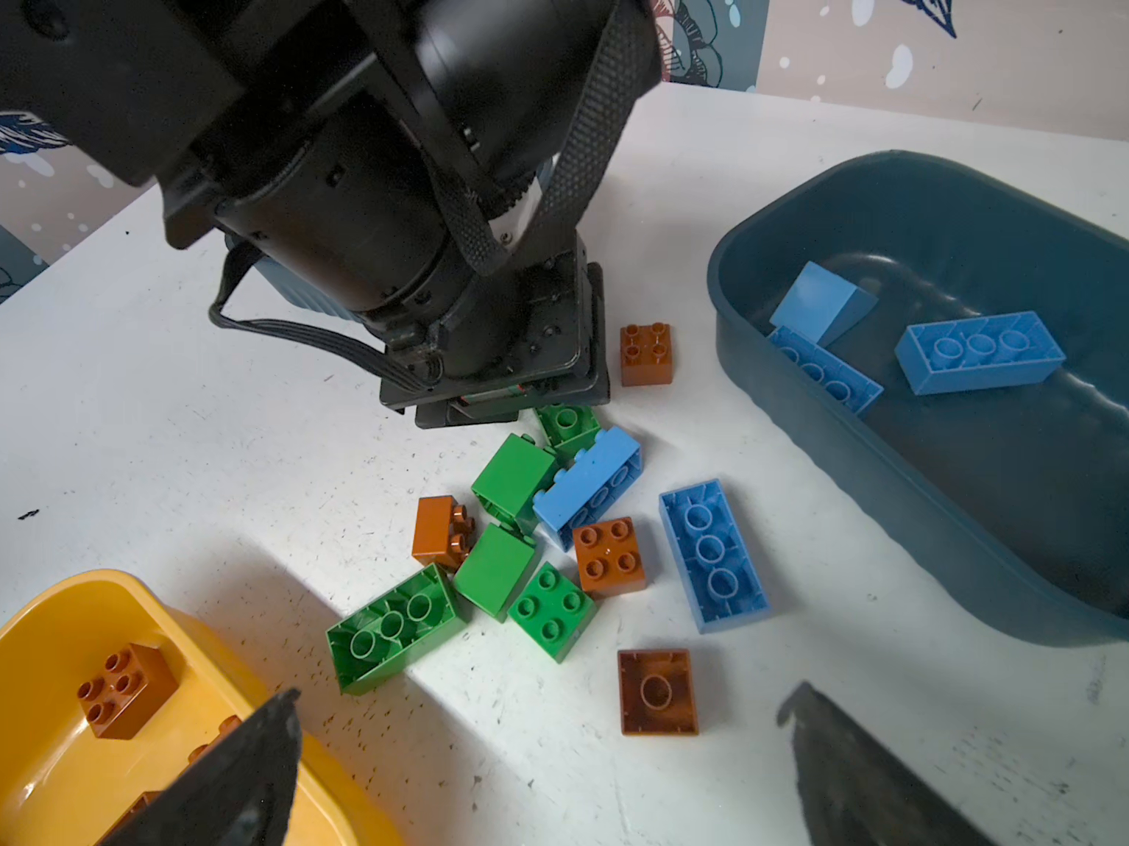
[request] To get the brown lego at pixel (655,700) sliding toward the green brick at pixel (414,617), which side of it do I hit, left or right, camera view?
[reply] Right.
[request] Packing a shelf left to right in the order shown in the photo, does the green brick at pixel (414,617) go in before or after the brown lego at pixel (655,700)?
[reply] Before.
